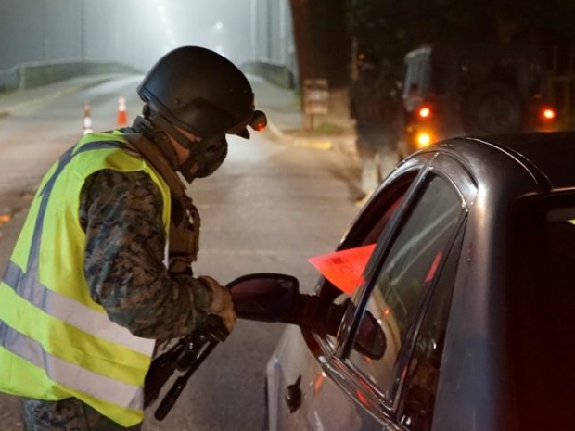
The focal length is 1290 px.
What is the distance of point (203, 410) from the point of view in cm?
653

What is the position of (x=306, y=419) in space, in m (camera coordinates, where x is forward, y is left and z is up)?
(3.27, -0.05, -0.52)

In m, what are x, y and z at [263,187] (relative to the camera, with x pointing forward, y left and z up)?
(17.19, 0.32, 0.37)

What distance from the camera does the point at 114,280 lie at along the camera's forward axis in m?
2.92

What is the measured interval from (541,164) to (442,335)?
1.58 feet

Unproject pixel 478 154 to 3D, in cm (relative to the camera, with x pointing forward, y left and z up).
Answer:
(288, -43, 14)

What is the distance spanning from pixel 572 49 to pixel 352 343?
20.3 m

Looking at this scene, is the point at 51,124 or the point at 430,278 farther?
the point at 51,124

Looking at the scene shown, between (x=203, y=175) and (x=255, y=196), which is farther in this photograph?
(x=255, y=196)

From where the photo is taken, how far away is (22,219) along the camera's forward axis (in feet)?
45.9

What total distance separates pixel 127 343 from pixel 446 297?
3.06 feet

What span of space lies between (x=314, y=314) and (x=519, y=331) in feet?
5.45

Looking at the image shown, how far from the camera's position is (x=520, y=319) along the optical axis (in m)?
2.33

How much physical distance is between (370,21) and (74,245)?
32.2 m

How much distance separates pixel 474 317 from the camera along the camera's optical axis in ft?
7.63

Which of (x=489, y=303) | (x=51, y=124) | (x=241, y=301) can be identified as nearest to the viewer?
(x=489, y=303)

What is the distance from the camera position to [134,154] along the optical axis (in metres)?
3.04

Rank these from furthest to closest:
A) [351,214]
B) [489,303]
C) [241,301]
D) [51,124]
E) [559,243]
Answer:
[51,124] > [351,214] > [241,301] > [559,243] > [489,303]

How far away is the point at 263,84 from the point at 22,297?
5975 cm

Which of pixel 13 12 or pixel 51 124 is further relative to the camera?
pixel 13 12

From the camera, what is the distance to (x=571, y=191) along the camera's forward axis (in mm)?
2544

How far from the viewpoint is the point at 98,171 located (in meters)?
2.98

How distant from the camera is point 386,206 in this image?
3912 millimetres
